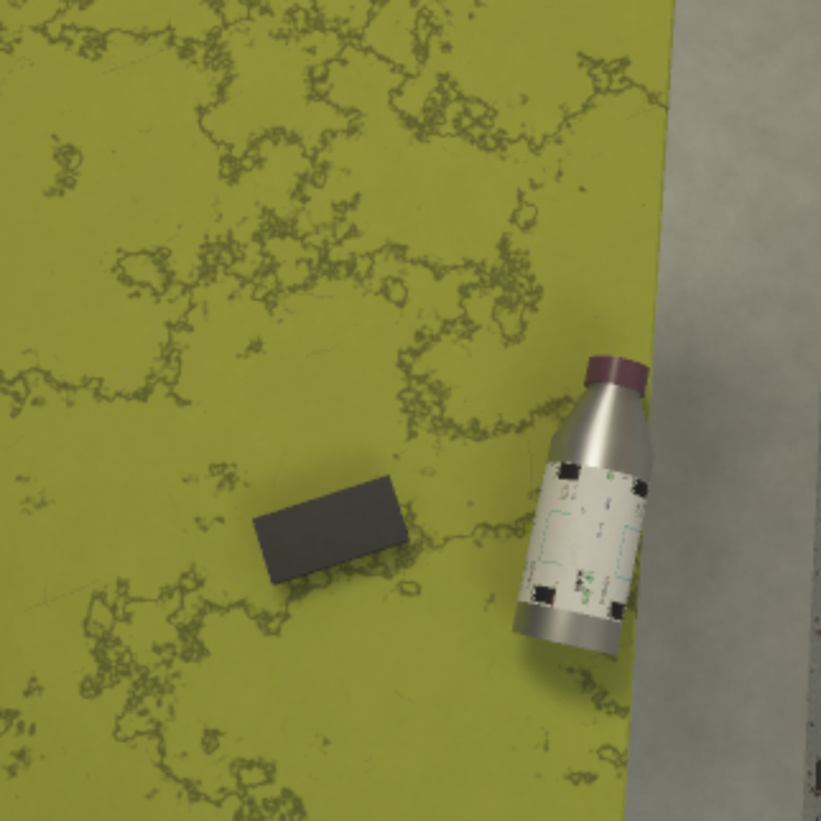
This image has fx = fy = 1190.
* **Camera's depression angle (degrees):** 80
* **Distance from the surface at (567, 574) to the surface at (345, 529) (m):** 0.112
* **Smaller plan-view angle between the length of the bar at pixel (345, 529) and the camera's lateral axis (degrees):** 18
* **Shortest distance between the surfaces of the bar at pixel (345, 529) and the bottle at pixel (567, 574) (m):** 0.058
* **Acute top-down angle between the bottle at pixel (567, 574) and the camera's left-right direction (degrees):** 78
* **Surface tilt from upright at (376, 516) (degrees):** 90
